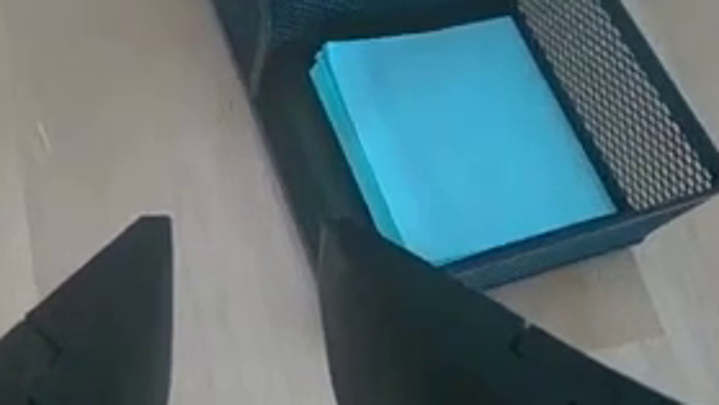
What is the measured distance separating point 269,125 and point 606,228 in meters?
0.105

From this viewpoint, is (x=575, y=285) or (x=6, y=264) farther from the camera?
(x=575, y=285)

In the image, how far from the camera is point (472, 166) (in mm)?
275

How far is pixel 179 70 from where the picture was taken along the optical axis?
275mm

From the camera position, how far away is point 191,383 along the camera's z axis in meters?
0.239

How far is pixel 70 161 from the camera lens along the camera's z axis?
254 mm

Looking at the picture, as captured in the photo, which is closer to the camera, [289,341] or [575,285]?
[289,341]

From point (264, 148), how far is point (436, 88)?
0.195 ft

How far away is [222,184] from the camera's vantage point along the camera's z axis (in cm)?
26.3

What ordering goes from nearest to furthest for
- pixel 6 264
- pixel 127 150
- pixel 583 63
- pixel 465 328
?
pixel 465 328 < pixel 6 264 < pixel 127 150 < pixel 583 63

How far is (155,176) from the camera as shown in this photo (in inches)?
10.20

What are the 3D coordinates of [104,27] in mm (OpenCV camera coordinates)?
(-87, -60, 274)

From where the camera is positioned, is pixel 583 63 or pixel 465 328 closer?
pixel 465 328

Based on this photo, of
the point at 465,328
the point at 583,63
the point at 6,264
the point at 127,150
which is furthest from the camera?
the point at 583,63

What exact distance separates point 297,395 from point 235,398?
0.058 feet

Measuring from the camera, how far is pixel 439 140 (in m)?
0.274

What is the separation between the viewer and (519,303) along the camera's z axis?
0.273 m

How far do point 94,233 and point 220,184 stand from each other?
4.3 centimetres

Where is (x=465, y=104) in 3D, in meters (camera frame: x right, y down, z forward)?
(0.033, -0.032, 0.283)

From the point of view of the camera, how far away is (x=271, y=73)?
0.272m

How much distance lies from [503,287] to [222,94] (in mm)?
107

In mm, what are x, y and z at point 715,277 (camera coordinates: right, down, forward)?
(108, 22, 293)

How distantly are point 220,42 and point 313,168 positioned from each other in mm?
58
